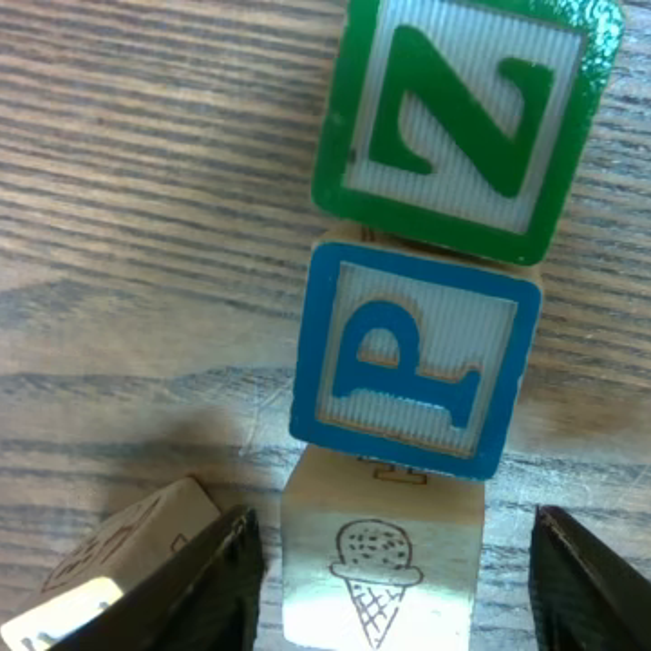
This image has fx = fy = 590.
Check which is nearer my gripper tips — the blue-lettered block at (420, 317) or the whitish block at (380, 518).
The whitish block
